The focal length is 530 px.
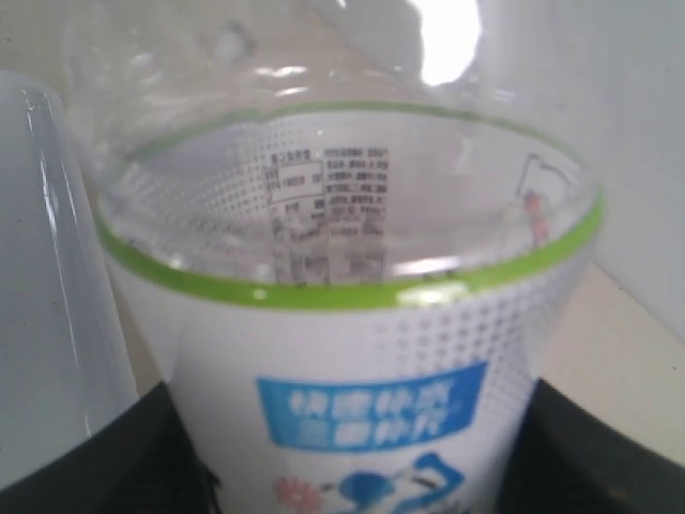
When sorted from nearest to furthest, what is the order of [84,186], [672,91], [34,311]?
[34,311], [84,186], [672,91]

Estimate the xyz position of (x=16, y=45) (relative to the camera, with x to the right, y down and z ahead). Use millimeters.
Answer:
(-199, -119, 327)

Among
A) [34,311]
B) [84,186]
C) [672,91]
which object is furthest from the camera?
[672,91]

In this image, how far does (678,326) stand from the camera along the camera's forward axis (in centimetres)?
34.3

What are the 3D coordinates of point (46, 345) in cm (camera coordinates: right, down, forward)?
(-10.8, 3.9, 19.5)

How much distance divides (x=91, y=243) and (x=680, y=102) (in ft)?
1.08

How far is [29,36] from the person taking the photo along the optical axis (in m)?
0.34

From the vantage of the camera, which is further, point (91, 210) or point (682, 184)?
point (682, 184)

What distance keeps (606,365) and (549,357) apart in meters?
0.04

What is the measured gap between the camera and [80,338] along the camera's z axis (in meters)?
0.20

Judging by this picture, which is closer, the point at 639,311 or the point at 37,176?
the point at 37,176

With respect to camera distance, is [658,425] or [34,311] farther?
[658,425]

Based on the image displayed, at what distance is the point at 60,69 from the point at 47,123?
6.0cm

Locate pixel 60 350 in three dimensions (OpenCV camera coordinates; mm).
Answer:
(-103, 41, 196)

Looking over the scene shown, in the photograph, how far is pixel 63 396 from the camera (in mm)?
184

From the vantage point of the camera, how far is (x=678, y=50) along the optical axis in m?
0.31

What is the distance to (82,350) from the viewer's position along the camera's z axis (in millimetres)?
198

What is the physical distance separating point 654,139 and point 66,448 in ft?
1.15

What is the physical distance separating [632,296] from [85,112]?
0.36m

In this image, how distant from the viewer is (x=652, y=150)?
336 mm

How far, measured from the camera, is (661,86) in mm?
324

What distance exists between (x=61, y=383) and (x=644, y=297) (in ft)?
1.14

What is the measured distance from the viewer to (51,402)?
182 mm
